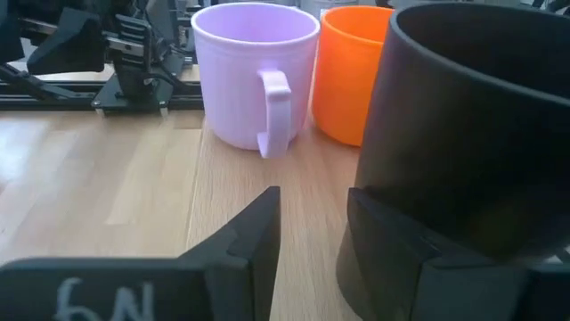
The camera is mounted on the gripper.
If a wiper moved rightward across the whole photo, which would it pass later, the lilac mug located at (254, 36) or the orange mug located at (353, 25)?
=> The orange mug
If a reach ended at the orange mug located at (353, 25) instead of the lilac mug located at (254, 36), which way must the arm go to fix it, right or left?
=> Left
